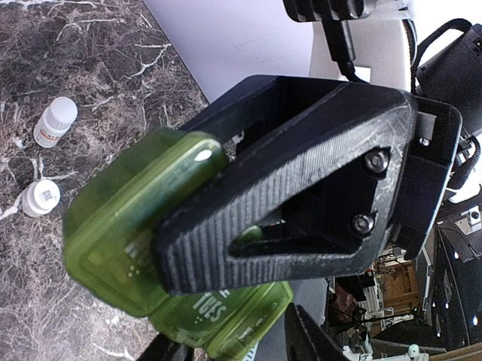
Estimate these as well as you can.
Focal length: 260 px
the translucent green plastic pill organiser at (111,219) offset left or right of the fingertips: left 1 inch
Hand cam up/down from the gripper's centerline for the translucent green plastic pill organiser: up
